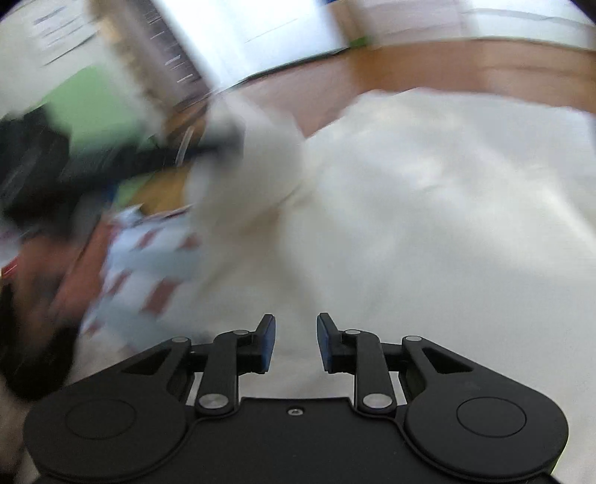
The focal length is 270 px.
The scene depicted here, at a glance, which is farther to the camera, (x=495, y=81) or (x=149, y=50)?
(x=149, y=50)

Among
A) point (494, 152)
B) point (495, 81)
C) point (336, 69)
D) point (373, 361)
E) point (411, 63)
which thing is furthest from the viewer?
point (336, 69)

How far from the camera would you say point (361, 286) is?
275 mm

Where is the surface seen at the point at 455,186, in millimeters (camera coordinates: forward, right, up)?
(301, 203, 94)

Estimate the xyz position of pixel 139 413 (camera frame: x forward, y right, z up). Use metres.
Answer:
(0.048, -0.035, -0.034)

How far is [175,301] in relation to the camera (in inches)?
15.96

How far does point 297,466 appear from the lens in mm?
40

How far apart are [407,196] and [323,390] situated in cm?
25.1

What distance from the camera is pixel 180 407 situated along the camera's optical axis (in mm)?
53

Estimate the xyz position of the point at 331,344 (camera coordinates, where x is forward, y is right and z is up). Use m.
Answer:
(0.099, 0.014, -0.031)

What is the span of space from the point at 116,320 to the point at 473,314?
56.4cm

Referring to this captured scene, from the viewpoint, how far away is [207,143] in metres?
0.192

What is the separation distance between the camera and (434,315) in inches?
8.91

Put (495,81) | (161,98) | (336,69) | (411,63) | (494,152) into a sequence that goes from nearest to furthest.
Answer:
(494,152), (495,81), (411,63), (336,69), (161,98)

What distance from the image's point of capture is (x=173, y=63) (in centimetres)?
174.5

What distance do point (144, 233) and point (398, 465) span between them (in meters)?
0.678

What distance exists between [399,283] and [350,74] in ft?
2.748

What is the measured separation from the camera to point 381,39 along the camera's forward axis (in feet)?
2.862

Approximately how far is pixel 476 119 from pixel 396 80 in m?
0.358

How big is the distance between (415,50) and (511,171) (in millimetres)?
833

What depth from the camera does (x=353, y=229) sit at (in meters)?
0.328

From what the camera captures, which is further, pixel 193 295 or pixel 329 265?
pixel 193 295

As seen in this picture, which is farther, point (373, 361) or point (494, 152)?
point (494, 152)
